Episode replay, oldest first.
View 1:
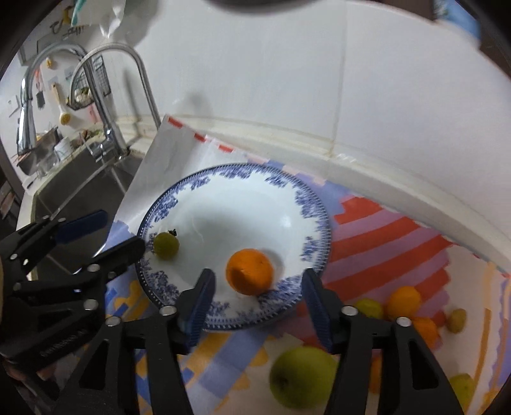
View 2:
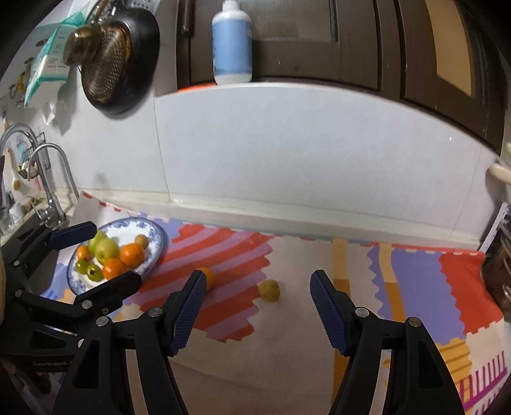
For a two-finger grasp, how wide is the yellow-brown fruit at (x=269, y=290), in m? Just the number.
0.028

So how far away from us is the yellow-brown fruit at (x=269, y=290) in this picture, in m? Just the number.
0.231

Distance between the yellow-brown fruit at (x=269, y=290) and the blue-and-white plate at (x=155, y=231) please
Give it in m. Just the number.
0.248

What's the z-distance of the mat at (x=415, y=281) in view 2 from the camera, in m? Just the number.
0.240

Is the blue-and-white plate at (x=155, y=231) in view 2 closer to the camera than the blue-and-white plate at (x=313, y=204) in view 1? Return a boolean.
false

